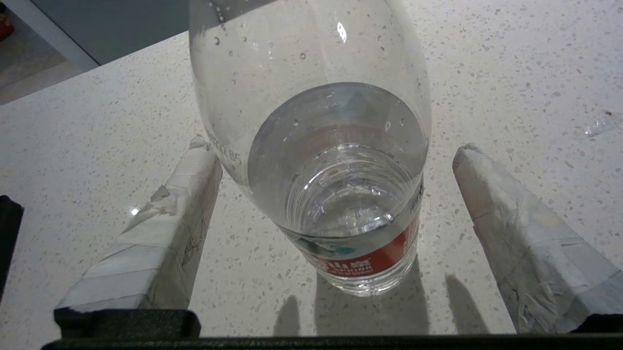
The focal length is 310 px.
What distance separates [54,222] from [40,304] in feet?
0.24

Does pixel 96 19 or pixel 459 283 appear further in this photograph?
pixel 96 19

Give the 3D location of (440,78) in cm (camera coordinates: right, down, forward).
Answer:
(10.2, -8.0, 25.2)

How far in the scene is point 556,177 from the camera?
19.4 cm

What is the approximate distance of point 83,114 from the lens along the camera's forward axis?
35.5cm

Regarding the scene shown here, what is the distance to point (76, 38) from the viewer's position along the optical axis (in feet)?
4.23

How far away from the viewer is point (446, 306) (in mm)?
176

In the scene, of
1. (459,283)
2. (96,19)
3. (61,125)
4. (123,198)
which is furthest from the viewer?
(96,19)

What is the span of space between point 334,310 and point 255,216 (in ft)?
0.29

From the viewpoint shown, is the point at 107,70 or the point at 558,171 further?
the point at 107,70

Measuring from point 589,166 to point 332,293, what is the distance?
178 mm

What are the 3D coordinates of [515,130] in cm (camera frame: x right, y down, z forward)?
(13.9, -3.2, 21.5)

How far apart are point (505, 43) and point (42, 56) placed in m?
2.78

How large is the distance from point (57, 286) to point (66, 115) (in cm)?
21.3

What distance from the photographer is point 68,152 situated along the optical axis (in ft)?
1.08

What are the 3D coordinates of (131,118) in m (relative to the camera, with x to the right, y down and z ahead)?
(-0.194, -0.062, 0.328)

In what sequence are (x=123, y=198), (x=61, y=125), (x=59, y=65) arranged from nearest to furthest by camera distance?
1. (x=123, y=198)
2. (x=61, y=125)
3. (x=59, y=65)

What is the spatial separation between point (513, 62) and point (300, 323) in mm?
248

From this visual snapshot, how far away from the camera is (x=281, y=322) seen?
0.20 m

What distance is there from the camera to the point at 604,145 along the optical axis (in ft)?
0.64

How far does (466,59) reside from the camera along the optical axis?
25.5 centimetres

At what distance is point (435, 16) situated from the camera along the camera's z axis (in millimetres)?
287

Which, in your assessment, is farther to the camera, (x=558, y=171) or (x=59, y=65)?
(x=59, y=65)
